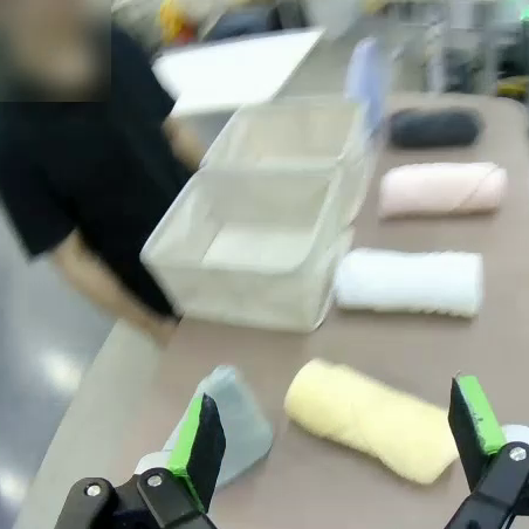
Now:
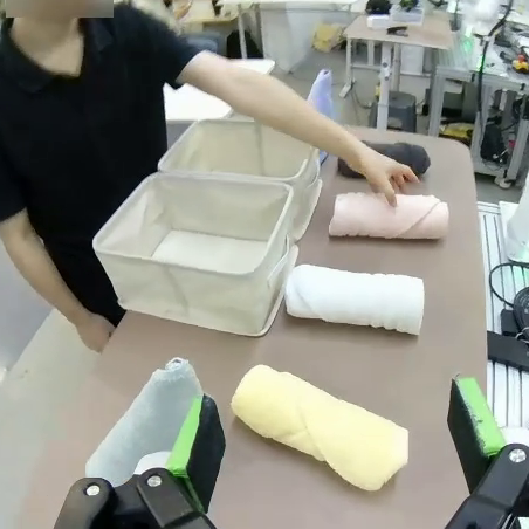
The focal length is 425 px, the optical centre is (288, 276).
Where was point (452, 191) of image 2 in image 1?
[506, 156]
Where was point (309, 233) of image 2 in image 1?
[360, 215]
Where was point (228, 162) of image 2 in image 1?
[274, 149]
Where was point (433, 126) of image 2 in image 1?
[490, 83]
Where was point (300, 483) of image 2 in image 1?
[355, 477]
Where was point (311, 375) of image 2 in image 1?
[367, 365]
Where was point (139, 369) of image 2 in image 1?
[199, 369]
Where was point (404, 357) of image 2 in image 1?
[461, 341]
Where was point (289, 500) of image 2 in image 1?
[345, 494]
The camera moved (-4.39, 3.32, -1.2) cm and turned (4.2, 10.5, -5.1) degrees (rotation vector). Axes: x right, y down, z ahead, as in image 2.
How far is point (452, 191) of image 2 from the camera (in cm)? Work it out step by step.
Match in image 1: (506, 156)
Lens distortion: too large to triangulate
Estimated depth ≈ 90.1 cm
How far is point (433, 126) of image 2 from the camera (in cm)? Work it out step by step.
Match in image 1: (490, 83)
Lens distortion: too large to triangulate
Estimated depth ≈ 214.3 cm
